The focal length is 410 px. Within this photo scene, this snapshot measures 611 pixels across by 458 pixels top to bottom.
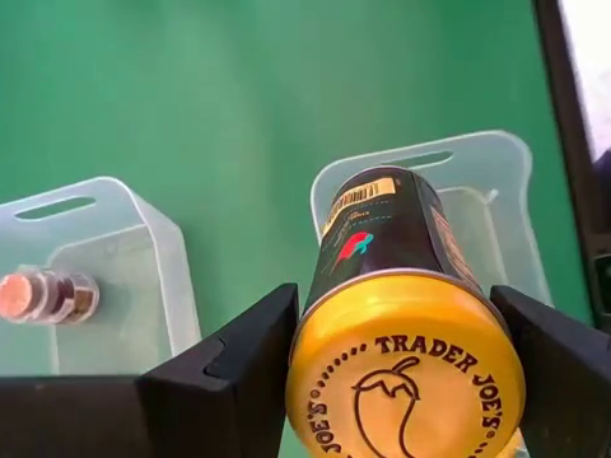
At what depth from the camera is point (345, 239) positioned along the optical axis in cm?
10.0

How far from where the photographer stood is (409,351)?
2.76 inches

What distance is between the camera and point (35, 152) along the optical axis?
1.330 feet

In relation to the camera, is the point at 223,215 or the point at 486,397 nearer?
the point at 486,397

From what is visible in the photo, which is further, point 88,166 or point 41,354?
point 88,166

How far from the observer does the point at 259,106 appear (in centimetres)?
37.8

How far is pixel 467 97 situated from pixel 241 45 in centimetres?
21.5

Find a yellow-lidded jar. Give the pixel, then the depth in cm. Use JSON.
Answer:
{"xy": [402, 335], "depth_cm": 6.9}

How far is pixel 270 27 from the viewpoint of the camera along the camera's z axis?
395mm

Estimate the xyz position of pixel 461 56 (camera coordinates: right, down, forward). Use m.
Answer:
(0.139, -0.154, 0.355)

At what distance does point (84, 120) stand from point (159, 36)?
107 mm

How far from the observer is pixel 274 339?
0.261ft

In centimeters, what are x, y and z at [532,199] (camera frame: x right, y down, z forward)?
(18.4, -2.4, 31.7)

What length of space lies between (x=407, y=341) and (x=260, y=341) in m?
0.03

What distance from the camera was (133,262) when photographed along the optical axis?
1.186ft

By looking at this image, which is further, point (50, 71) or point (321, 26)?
point (50, 71)

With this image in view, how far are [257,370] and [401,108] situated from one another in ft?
1.06

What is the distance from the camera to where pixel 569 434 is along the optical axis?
65 mm
